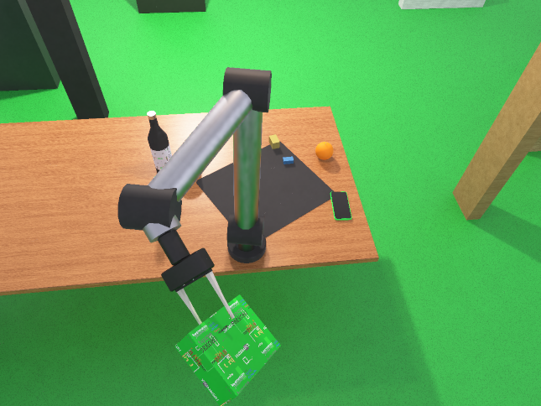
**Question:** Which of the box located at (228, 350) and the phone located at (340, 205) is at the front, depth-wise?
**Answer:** box

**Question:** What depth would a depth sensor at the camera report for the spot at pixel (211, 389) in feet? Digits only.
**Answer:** 2.8

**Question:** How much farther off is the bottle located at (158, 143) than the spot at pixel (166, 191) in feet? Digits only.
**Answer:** 2.1

